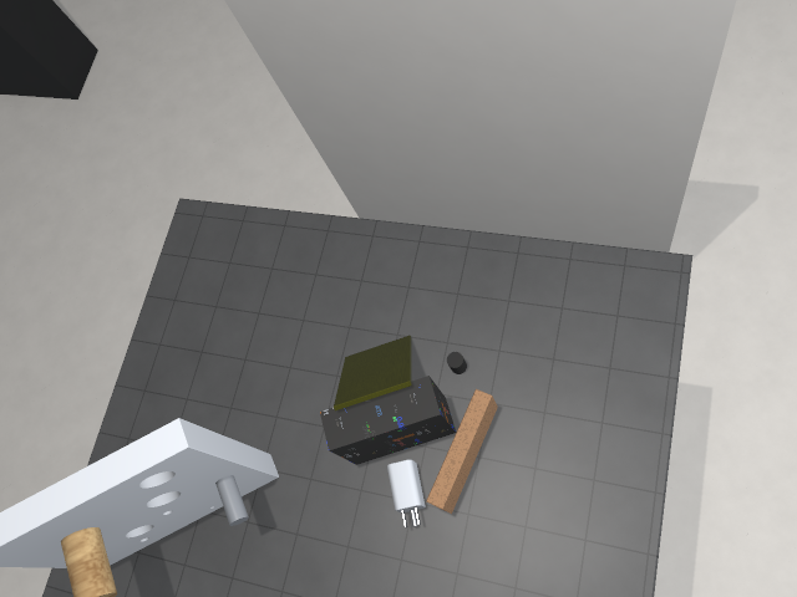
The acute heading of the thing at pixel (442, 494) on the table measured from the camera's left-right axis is 64 deg.
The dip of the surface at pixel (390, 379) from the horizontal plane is 51 deg.
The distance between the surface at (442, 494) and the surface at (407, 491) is 4.3cm.
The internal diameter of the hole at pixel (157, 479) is 3.0cm.
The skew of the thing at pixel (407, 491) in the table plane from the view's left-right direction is 79 deg.
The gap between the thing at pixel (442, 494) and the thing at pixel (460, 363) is 3.5cm.
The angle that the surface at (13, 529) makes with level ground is 1 deg.
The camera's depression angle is 66 deg.
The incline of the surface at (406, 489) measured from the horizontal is 2 deg.
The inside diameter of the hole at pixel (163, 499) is 3.1cm.
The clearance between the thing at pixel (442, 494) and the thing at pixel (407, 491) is 1.0cm.
